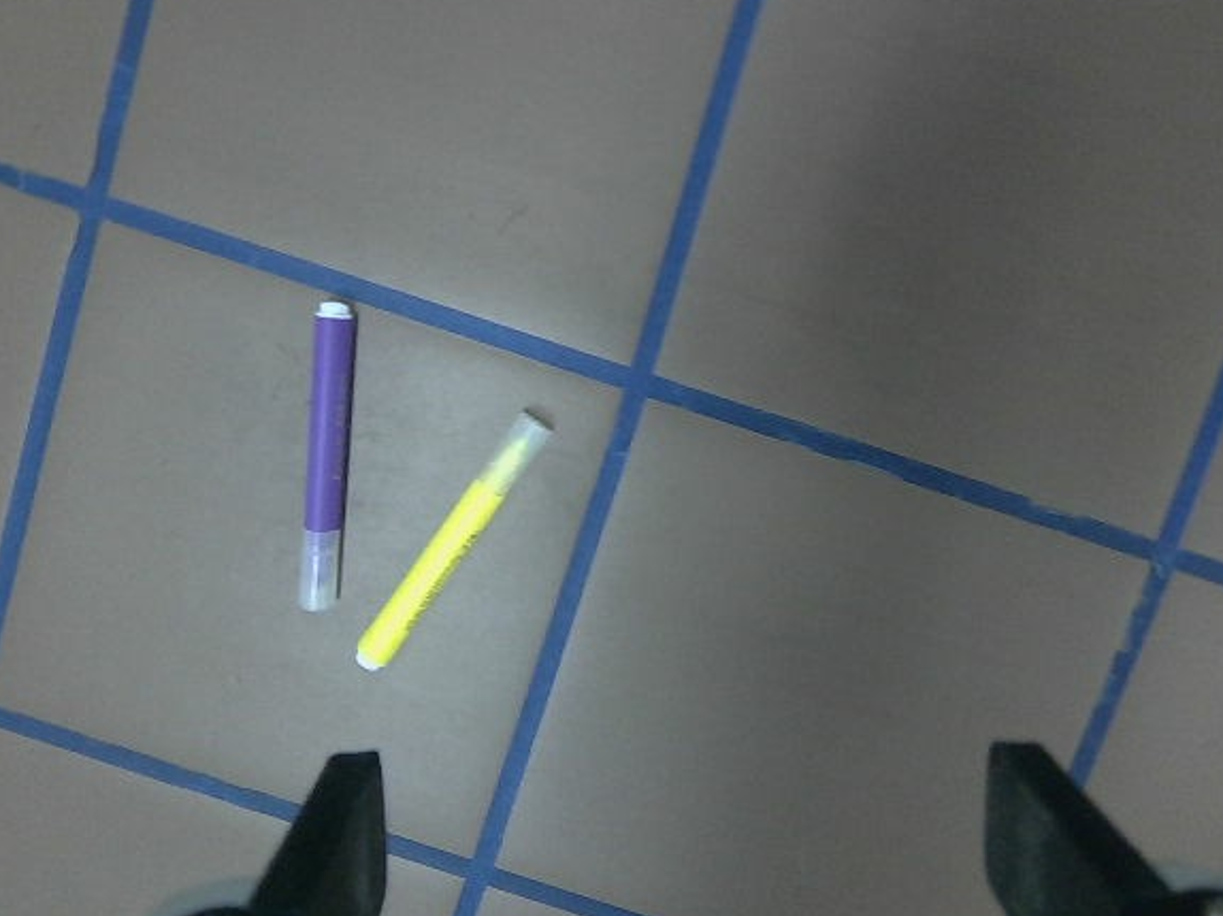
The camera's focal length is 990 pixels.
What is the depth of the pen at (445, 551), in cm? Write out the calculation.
Physical span ≈ 13.9 cm
Opposite edges: (364, 665), (539, 421)
Span in pixels = sqrt((539 - 364)^2 + (665 - 421)^2) = 300 px
Depth = focal length * physical span / span in pixels = 990 * 13.9 / 300 = 45.9 cm
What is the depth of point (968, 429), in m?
0.439
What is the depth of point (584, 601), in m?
0.451
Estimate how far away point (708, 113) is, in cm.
42.6
